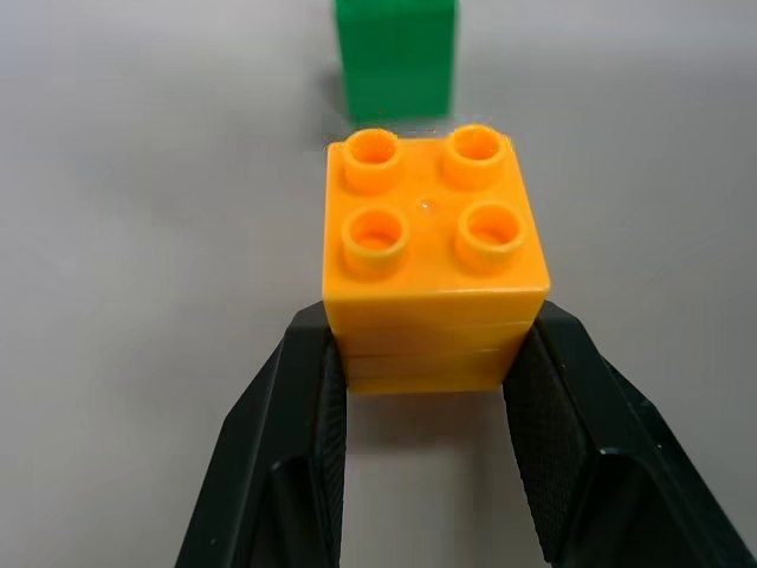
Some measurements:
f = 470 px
Query: Hey, how wide's the yellow cube located at column 432, row 266?
Result: My estimate is 1.3 inches.
Query: How long does the yellow cube located at column 432, row 266 measure from end to end?
Result: About 1.9 inches, I think.
Query: Nearer to camera: the green cube located at column 395, row 52, or the yellow cube located at column 432, row 266?
Result: The yellow cube is nearer the lens.
Query: Roughly how far is the green cube located at column 395, row 52 from the yellow cube located at column 432, row 266 in the actual scene?
Result: Somewhere around 3.1 inches.
